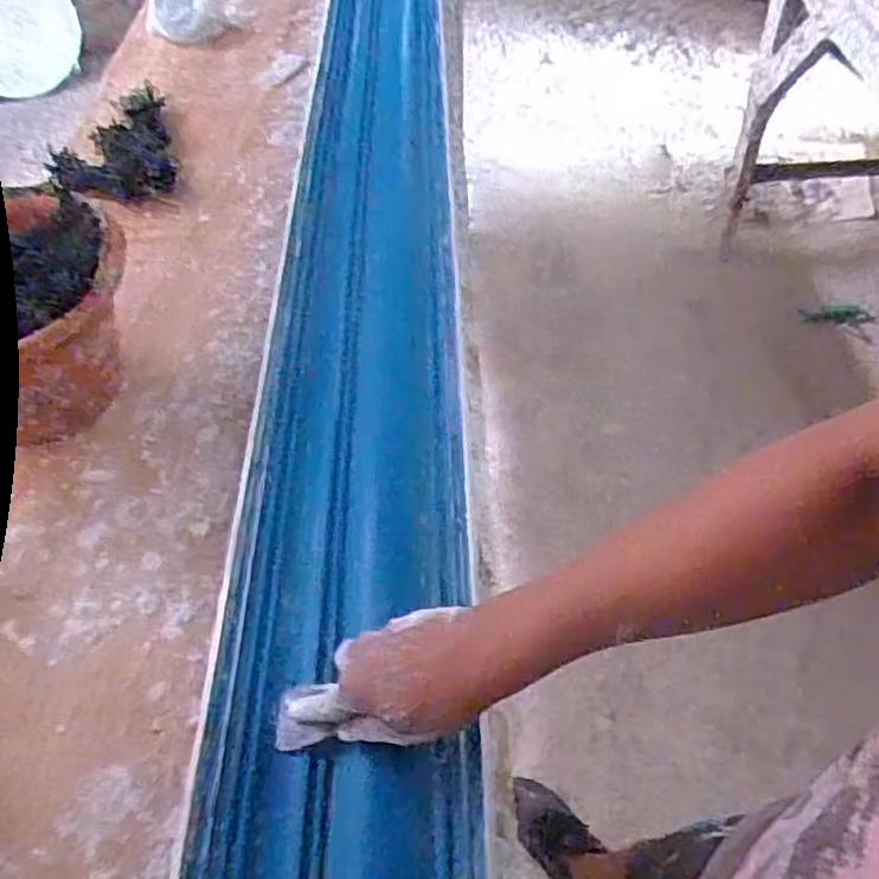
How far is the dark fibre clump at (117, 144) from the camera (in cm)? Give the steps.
Edges: (45, 166), (178, 166)
Real span ≈ 19.5 cm
Span in pixels = 178 - 45 = 133 px
Focal length ≈ 780 px
Distance = focal length · real span / span in pixels = 780 · 19.5 / 133 = 114.4 cm
